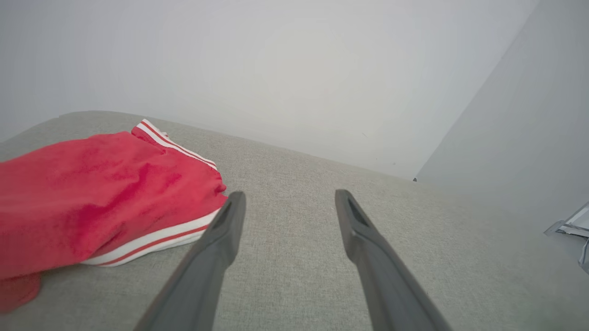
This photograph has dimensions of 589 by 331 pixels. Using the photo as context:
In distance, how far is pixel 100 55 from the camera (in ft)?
1.65

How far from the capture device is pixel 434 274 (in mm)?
268

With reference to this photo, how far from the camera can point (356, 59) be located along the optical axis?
55.1cm

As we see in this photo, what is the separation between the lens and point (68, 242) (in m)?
0.15

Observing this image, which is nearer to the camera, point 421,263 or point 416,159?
point 421,263

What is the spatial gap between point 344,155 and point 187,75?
482 mm

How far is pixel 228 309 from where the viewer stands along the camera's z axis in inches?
7.22

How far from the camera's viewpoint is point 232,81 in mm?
555

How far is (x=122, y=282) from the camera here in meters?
0.18

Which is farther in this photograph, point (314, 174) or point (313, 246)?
point (314, 174)

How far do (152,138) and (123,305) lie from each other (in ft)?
0.62

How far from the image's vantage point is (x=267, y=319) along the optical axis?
0.606 feet

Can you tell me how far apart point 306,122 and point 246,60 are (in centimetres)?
22.2

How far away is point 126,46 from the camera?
498 mm

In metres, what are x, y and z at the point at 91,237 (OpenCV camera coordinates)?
(-0.150, 0.058, 0.161)

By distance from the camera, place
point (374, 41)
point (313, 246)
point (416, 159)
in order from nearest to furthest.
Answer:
point (313, 246) → point (374, 41) → point (416, 159)

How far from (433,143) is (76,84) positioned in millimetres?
1003

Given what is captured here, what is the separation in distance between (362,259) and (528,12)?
80.9cm

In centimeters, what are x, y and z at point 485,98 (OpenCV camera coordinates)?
(53.8, -17.0, 60.4)

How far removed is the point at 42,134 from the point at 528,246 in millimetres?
804

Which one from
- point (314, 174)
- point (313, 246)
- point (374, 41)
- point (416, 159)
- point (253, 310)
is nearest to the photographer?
point (253, 310)

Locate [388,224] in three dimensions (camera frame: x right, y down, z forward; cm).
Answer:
(13.7, 9.3, 31.8)
